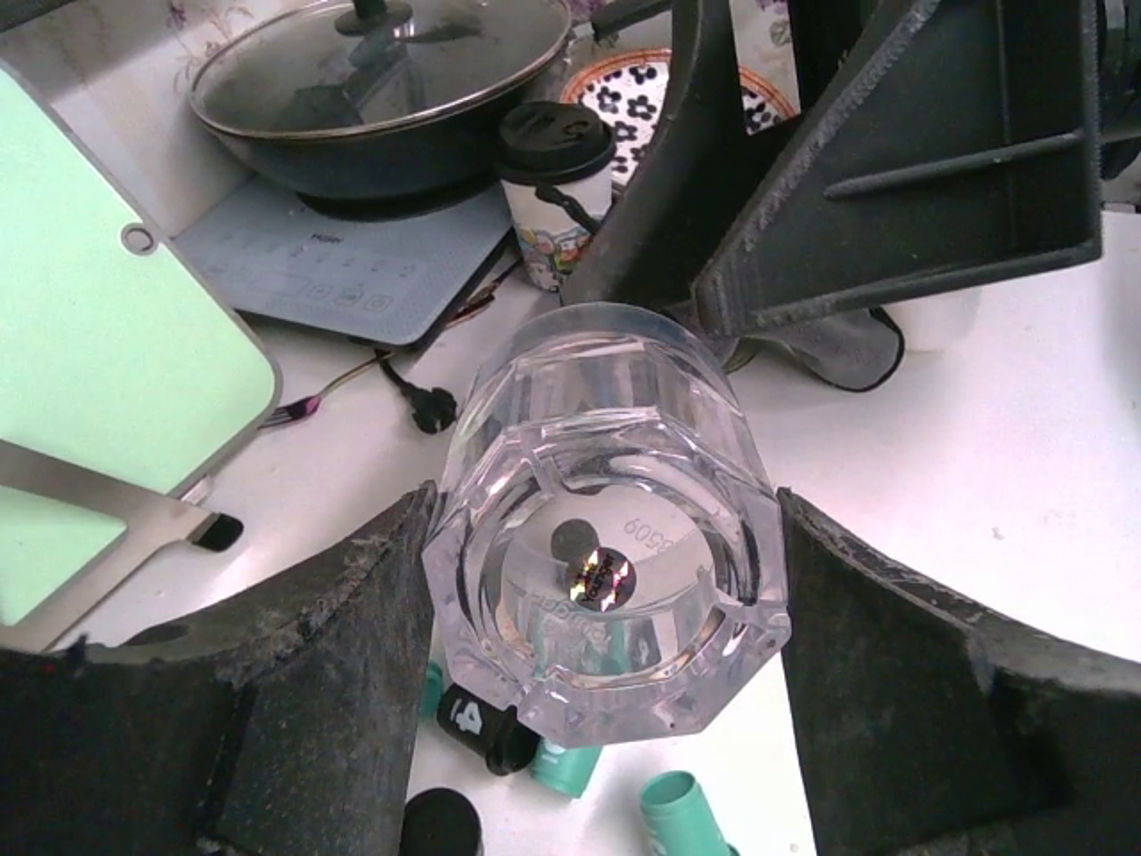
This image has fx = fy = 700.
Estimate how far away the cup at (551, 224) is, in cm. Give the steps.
True span ≈ 13.2 cm
Endpoints: (548, 290), (559, 104)
Span in the image = √((559 − 548)² + (290 − 104)²) = 186 px
Depth = focal length × true span ÷ span in the image = 700 × 13.2 ÷ 186 = 49.7 cm
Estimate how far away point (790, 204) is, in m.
0.14
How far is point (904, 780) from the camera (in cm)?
8.4
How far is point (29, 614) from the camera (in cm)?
34.4
